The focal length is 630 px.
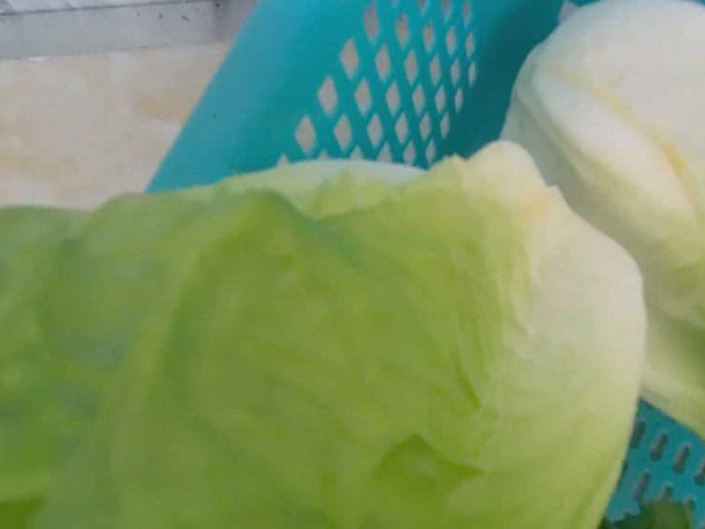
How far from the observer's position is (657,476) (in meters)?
0.20

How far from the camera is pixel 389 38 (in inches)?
6.67

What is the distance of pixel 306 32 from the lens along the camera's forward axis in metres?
0.14

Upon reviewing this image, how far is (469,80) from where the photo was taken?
0.721 ft

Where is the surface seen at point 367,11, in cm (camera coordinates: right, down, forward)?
(0.5, -5.4, 15.8)

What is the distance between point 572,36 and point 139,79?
162mm

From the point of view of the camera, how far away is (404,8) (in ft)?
0.56

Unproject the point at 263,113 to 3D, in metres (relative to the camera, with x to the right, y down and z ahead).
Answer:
(-0.017, -0.028, 0.139)

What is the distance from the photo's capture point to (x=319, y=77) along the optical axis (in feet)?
0.49

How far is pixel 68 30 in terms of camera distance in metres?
0.27

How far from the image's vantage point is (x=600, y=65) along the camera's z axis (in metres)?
0.17

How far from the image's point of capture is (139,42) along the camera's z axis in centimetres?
26.3

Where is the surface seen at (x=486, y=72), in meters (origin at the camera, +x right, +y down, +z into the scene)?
(0.047, -0.060, 0.224)

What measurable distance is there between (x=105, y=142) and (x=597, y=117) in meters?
0.18
